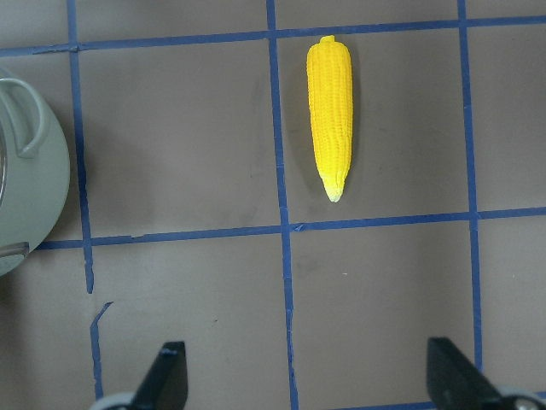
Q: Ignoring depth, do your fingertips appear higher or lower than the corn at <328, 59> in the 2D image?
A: The fingertips are lower in the 2D image.
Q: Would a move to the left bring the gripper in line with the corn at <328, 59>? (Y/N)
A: N
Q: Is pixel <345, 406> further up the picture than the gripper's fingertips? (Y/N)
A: N.
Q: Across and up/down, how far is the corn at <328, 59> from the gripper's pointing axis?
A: Move 4.6 centimeters to the right and 19.1 centimeters up.
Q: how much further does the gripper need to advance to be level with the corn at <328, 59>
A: 30.3 centimeters in the pointing direction.
